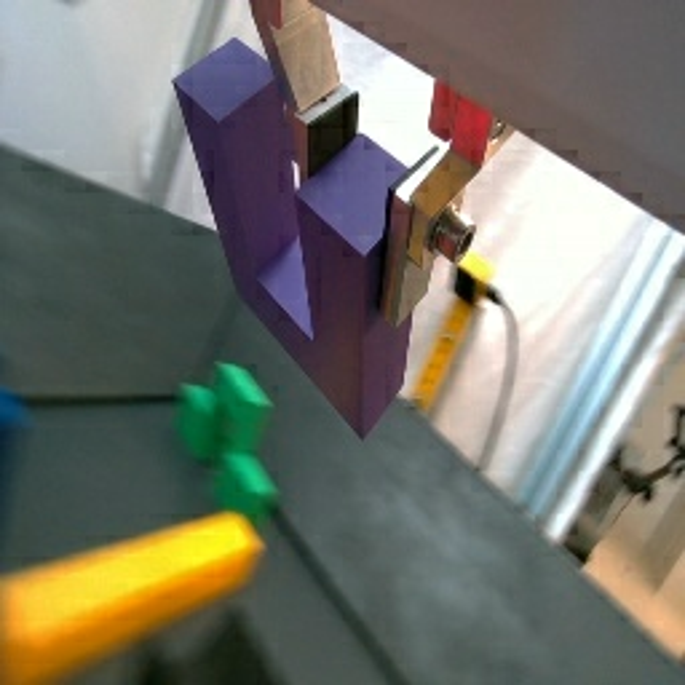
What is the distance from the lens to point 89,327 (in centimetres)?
49.1

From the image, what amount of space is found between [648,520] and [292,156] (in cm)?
327.5

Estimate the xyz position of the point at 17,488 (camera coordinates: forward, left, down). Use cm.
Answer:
(35.9, 27.4, 9.3)

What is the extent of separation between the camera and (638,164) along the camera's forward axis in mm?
62

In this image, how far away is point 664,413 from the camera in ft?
5.812

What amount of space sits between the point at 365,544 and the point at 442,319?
290 mm

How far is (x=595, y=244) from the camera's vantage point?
548 millimetres

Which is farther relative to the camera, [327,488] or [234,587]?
[327,488]

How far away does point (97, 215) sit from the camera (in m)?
0.510

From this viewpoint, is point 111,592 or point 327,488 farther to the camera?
point 327,488

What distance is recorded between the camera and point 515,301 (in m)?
0.591

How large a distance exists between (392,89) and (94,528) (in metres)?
0.633

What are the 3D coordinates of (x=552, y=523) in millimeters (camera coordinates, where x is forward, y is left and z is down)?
(522, -274, 167)

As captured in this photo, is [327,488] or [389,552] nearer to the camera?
[389,552]

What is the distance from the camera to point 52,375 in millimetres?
452

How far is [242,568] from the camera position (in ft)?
1.307

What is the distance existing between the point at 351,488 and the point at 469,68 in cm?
47.3

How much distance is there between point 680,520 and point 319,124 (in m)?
3.328

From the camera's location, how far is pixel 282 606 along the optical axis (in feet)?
1.363

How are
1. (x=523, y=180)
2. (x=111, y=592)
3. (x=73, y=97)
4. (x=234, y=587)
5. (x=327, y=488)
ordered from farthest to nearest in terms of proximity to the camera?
(x=73, y=97) > (x=523, y=180) > (x=327, y=488) > (x=234, y=587) > (x=111, y=592)

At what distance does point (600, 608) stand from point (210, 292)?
1.903ft

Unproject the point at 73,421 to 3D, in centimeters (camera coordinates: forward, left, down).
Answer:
(45.3, 28.4, 6.2)

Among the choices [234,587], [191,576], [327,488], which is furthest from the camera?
[327,488]
